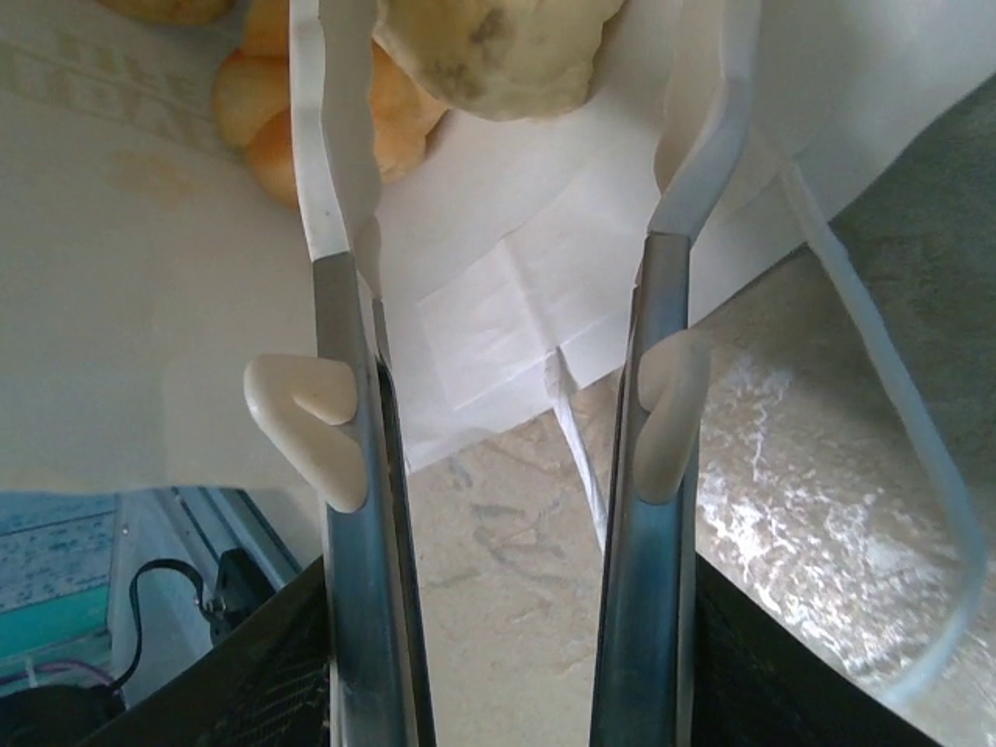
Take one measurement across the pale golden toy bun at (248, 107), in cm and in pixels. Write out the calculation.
Actual size ≈ 2.8 cm
Endpoints: (242, 146), (257, 57)
Apparent size = √((257 − 242)² + (146 − 57)²) = 90 px
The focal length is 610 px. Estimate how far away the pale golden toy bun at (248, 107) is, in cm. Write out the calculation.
Distance = focal length × actual size / apparent size = 610 × 2.8 / 90 = 19.0 cm
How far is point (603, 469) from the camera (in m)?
0.169
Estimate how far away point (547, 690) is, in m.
0.187
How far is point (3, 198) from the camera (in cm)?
14.8
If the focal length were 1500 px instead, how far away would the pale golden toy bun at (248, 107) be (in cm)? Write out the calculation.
Distance = focal length × actual size / apparent size = 1500 × 2.8 / 90 = 46.7 cm
